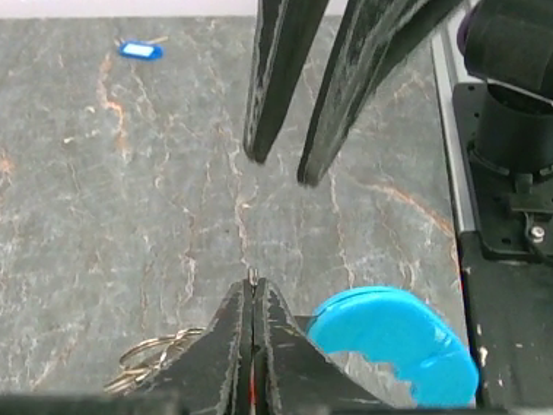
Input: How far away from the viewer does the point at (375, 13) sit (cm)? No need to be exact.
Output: The depth of the point at (375, 13) is 13 centimeters.
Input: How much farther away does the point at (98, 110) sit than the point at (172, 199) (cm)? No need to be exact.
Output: The distance from the camera to the point at (98, 110) minus the distance to the point at (172, 199) comes out to 9 centimeters.
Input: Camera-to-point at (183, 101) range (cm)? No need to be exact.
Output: The estimated depth of the point at (183, 101) from the camera is 54 centimeters.
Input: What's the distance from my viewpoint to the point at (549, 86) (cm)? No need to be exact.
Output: The camera sees the point at (549, 86) at a depth of 34 centimeters.
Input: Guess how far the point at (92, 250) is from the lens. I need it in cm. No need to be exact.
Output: In camera coordinates, the point at (92, 250) has a depth of 41 centimeters.
